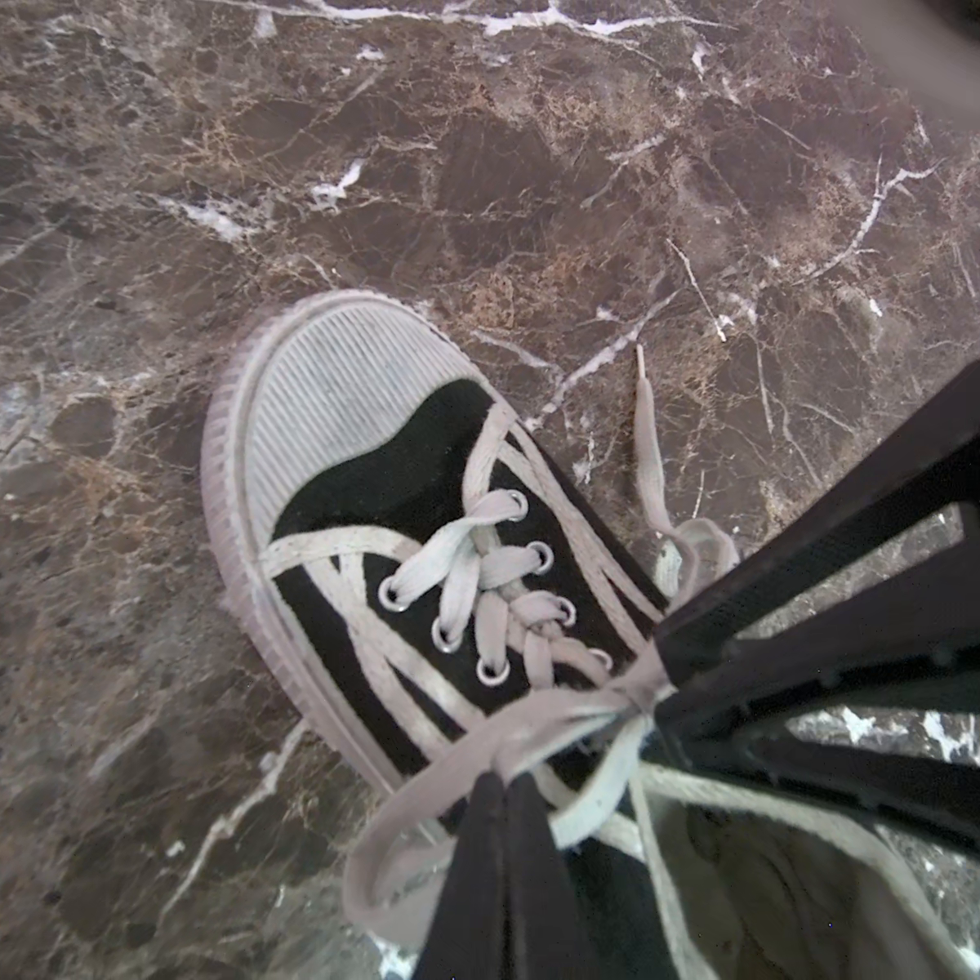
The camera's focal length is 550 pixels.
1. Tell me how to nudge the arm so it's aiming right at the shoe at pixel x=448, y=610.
0.4 in to the left and 0.1 in up.
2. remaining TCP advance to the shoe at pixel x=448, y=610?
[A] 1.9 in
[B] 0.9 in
A
